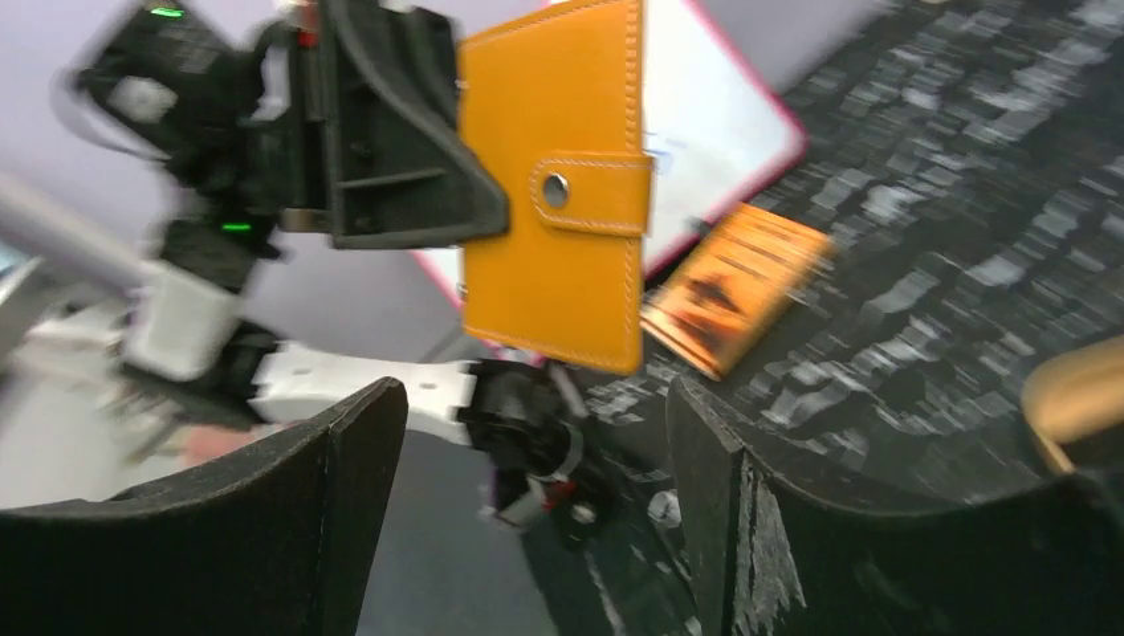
What is the distance between the camera and the wallet seen at column 552, row 129? Reply in plain English. -> 16.9 centimetres, roughly.
Before I go further, how long is the orange booklet seen at column 720, row 301? Reply in plain English. -> About 17.5 centimetres.
What's the camera depth reading for the orange booklet seen at column 720, row 301? Reply in plain English. -> I'd estimate 57.1 centimetres.
